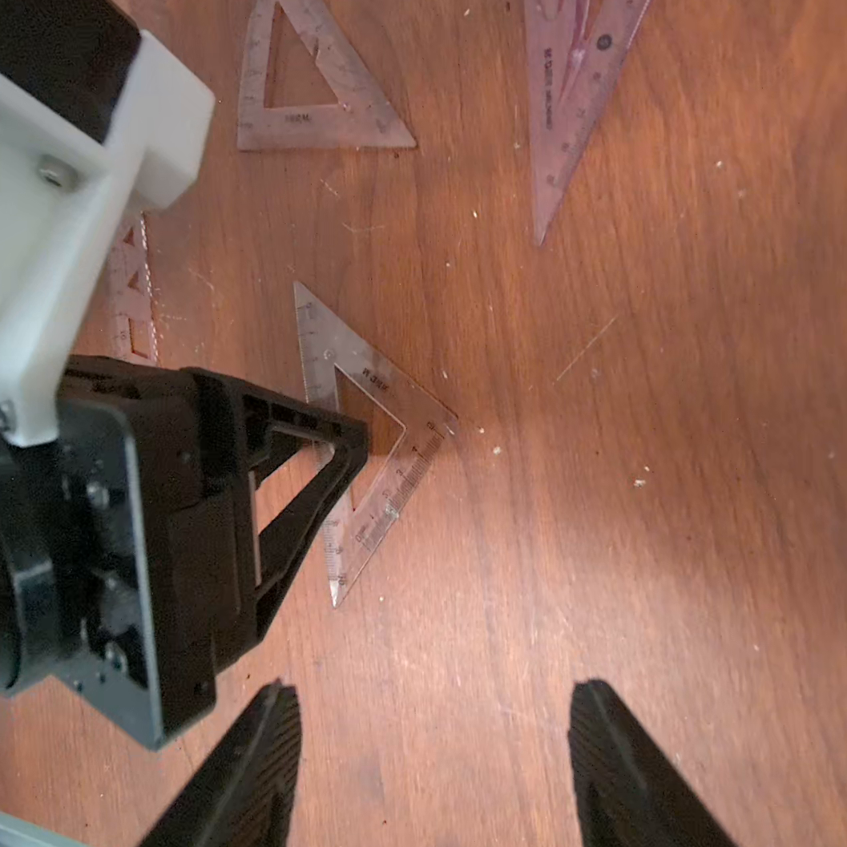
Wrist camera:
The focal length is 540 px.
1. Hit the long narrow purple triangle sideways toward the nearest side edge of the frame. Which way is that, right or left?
right
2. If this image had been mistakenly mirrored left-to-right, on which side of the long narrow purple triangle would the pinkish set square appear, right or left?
right
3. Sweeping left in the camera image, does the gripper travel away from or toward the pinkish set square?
toward
